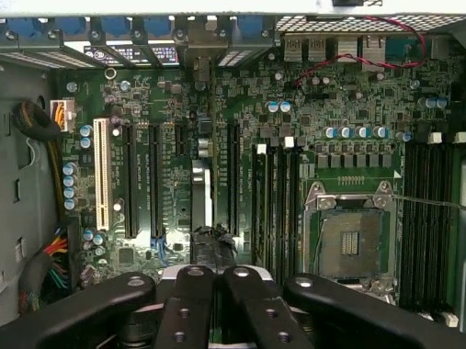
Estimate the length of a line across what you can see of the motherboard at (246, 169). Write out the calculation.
Real span ~ 31.2 cm
Opposite edges: (63, 161), (453, 180)
Apparent span = sqrt((453 - 63)**2 + (180 - 161)**2) = 390 px
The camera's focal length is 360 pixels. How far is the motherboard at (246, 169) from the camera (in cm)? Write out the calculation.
Depth = focal length * real span / apparent span = 360 * 31.2 / 390 = 28.8 cm
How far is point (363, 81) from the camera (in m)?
0.285
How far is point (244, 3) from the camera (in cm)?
13.2
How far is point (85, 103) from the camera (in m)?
0.283
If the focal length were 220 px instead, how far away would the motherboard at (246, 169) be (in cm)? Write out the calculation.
Depth = focal length * real span / apparent span = 220 * 31.2 / 390 = 17.6 cm
